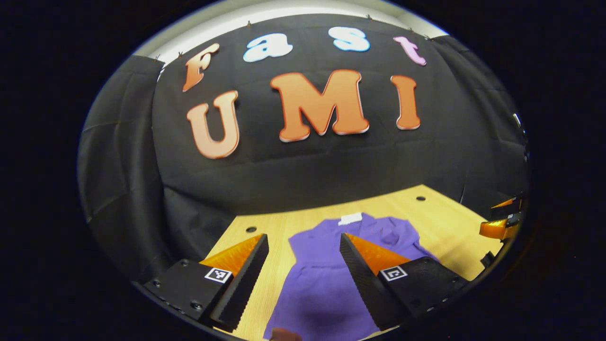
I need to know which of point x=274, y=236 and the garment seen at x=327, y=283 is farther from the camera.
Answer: Point x=274, y=236.
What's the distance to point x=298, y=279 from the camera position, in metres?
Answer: About 0.331 metres.
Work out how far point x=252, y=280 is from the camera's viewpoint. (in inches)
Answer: About 3.1 inches.
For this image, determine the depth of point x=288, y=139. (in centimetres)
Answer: About 60.9 centimetres.
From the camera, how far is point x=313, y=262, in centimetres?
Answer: About 39.3 centimetres.
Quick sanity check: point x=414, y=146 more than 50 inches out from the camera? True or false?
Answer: False.
